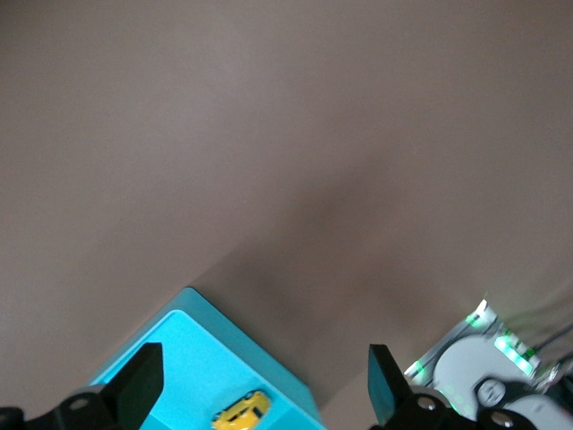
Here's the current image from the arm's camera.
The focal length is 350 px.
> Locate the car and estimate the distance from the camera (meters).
(241, 411), 0.597 m
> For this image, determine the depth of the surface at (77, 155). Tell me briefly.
About 0.496 m from the camera.
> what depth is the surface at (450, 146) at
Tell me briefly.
0.565 m or so.
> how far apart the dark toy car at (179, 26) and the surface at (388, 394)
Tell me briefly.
I can't answer that: there isn't a dark toy car in the photo.
